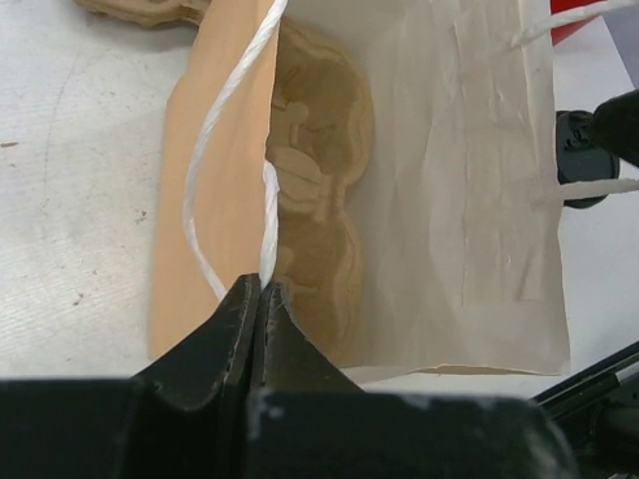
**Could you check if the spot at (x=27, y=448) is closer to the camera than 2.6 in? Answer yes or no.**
yes

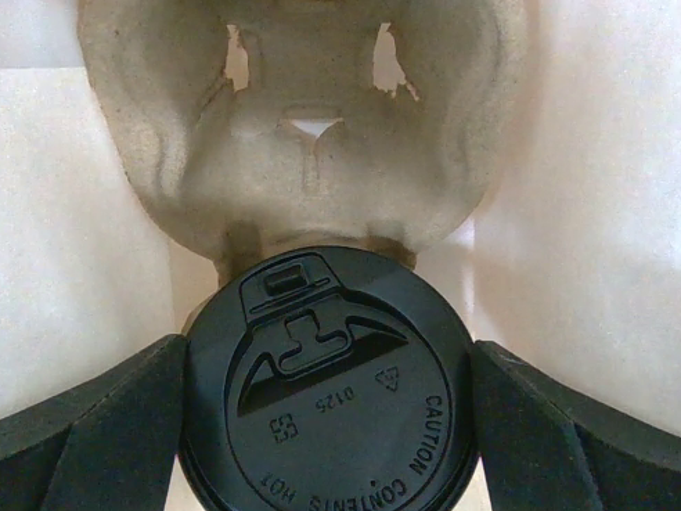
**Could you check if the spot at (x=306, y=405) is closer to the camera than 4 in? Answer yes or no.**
no

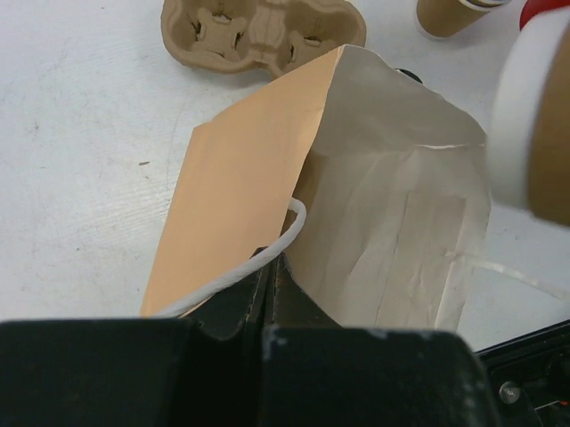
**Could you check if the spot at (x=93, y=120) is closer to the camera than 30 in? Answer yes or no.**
yes

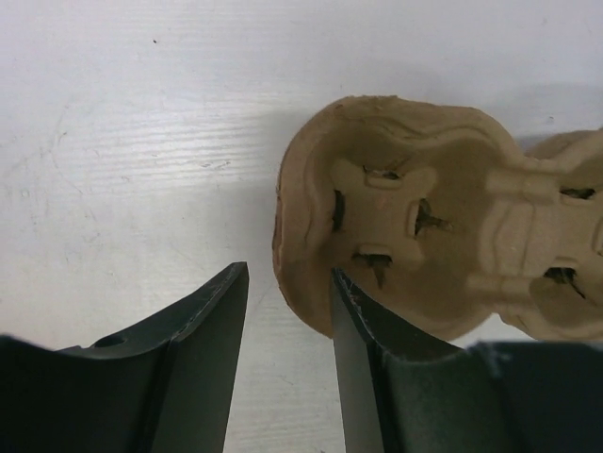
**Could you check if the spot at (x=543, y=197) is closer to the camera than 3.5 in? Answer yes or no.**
no

